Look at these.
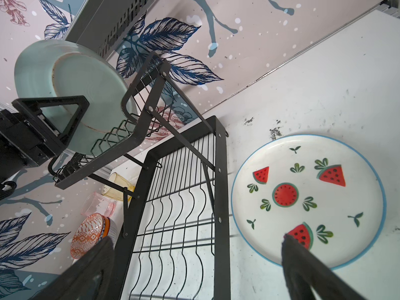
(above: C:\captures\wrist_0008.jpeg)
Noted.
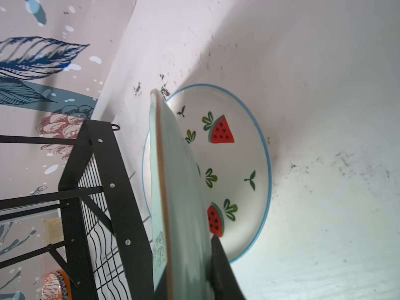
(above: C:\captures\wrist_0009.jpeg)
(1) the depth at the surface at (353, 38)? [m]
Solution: It's about 0.141 metres away.
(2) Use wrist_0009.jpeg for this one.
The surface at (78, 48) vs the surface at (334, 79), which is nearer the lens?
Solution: That's the surface at (334, 79).
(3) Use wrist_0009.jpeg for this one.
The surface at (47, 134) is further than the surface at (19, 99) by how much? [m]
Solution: 0.109 metres farther.
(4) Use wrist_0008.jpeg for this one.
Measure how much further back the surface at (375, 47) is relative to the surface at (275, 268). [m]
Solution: By about 0.080 metres.
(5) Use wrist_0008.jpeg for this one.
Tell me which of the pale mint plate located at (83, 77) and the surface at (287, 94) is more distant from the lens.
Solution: My answer is the surface at (287, 94).
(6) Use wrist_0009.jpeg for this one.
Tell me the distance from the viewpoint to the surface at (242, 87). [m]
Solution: Estimated at 0.203 metres.
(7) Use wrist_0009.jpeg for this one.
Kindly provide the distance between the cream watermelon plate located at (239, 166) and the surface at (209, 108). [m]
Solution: Approximately 0.076 metres.
